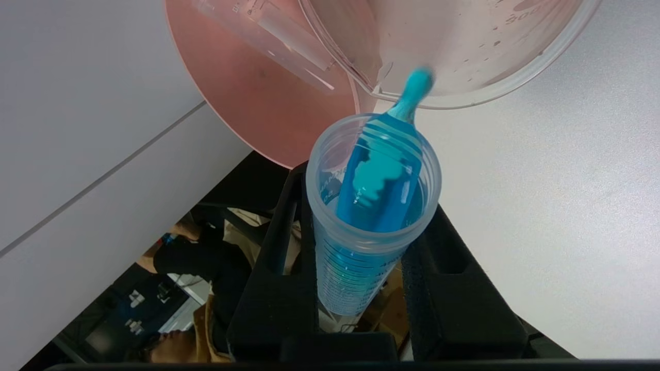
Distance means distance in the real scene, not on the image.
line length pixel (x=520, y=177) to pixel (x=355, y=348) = 8.7 inches
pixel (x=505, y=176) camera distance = 9.5 inches
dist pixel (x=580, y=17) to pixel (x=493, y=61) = 1.3 inches
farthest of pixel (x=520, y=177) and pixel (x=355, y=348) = pixel (x=520, y=177)
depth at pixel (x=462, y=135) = 9.4 inches
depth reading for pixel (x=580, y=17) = 2.7 inches
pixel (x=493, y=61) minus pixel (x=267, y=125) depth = -6.6 inches
